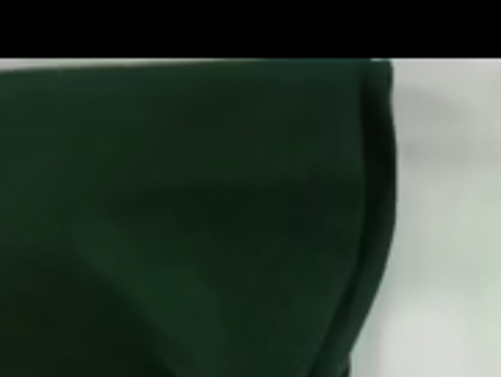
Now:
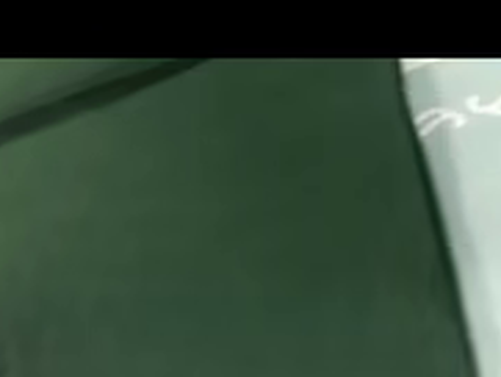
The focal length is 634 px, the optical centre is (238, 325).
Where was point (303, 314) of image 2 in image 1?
out of view
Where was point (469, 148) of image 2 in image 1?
out of view
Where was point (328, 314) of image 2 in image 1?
out of view
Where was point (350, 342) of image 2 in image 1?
out of view
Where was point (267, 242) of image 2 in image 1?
out of view
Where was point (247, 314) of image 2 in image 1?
out of view
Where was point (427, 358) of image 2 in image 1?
out of view
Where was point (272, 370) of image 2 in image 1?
out of view
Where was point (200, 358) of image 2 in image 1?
out of view
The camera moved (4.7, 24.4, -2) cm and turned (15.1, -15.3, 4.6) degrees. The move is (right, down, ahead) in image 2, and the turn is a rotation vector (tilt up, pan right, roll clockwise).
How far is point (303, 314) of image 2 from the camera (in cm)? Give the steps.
In image 1: out of view, so can't triangulate
Estimated depth ≈ 26.1 cm
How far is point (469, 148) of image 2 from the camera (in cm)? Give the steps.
In image 1: out of view, so can't triangulate
Estimated depth ≈ 21.3 cm
